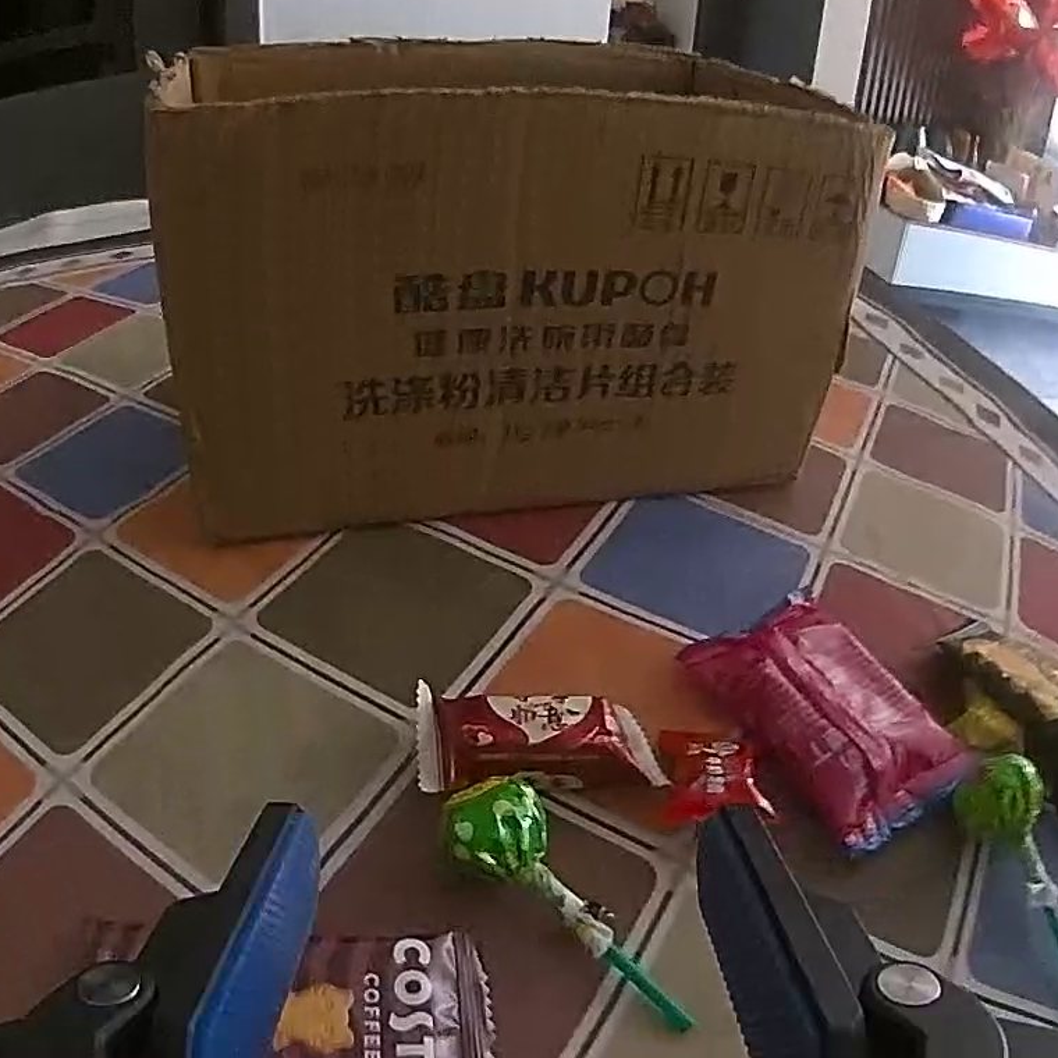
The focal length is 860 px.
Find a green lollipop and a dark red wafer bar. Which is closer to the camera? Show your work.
Green lollipop: pixel (499, 822), depth ~ 18.8 cm
Dark red wafer bar: pixel (560, 739), depth ~ 20.9 cm
Depths: 18.8 < 20.9
Closer to the camera: green lollipop
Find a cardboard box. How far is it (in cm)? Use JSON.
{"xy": [499, 274], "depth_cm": 23.7}
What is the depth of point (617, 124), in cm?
21.1
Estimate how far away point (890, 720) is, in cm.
22.2
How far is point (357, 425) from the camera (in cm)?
26.2
